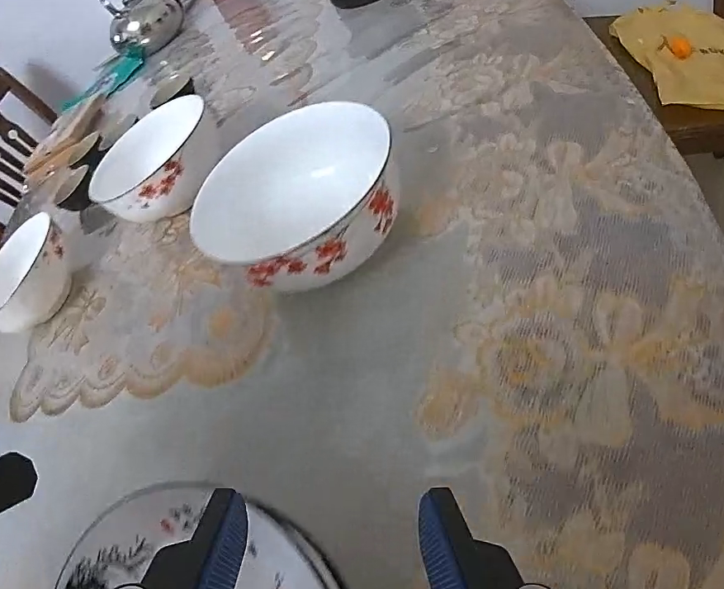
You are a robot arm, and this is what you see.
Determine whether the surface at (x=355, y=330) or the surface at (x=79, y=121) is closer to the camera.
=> the surface at (x=355, y=330)
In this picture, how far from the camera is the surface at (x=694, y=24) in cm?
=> around 77.6 cm
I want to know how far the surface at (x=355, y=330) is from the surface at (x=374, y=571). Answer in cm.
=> around 12.9 cm
